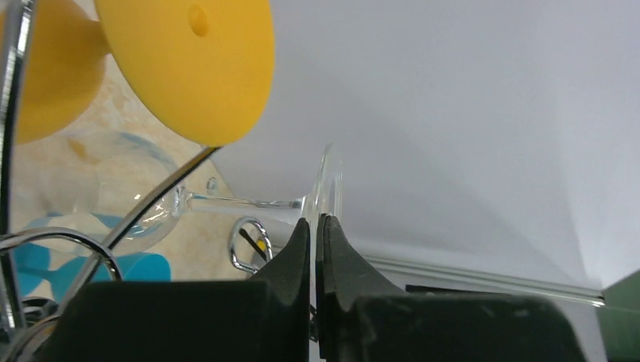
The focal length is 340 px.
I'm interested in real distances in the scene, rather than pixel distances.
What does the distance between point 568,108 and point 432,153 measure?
7.82 inches

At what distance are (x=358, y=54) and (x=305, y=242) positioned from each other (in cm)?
38.5

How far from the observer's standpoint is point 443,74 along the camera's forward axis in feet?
1.46

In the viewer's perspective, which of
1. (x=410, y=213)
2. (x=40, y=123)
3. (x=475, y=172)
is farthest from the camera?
(x=410, y=213)

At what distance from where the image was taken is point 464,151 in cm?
56.0

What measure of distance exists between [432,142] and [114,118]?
18.91 inches

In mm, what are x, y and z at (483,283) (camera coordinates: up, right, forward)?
(-278, 445, 930)

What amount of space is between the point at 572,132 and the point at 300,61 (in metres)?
0.39

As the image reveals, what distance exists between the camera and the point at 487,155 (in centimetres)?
55.6

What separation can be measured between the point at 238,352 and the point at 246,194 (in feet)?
2.75

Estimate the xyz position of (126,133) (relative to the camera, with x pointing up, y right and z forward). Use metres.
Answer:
(0.070, -0.286, 0.505)

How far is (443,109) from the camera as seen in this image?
19.53 inches

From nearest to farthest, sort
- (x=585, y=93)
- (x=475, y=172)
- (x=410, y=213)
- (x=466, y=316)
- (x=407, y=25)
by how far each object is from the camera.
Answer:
(x=466, y=316) → (x=407, y=25) → (x=585, y=93) → (x=475, y=172) → (x=410, y=213)

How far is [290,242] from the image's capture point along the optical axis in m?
0.11

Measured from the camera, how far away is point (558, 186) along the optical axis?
1.919 feet

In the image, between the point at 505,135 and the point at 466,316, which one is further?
the point at 505,135

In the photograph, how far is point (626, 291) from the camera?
128.5cm

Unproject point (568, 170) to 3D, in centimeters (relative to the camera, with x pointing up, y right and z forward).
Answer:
(1.7, 40.0, 54.7)

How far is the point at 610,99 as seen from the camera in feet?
1.39

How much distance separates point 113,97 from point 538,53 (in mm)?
548

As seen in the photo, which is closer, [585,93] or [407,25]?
[407,25]

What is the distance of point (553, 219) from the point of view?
670mm

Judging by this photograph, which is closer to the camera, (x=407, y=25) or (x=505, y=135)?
(x=407, y=25)
